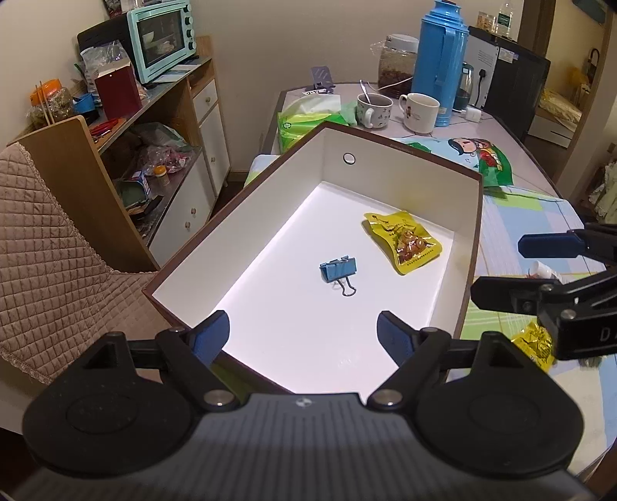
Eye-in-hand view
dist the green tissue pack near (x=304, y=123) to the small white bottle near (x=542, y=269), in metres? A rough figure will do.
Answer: About 0.50 metres, straight-line.
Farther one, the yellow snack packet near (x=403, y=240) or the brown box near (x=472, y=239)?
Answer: The yellow snack packet is more distant.
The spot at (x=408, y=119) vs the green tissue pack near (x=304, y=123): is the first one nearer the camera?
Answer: no
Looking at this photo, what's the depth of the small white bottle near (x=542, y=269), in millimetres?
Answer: The small white bottle near (x=542, y=269) sits about 335 millimetres away.
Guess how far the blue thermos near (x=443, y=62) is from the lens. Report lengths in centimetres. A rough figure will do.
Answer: Depth: 54 centimetres.
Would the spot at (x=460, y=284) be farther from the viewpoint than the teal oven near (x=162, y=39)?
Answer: no
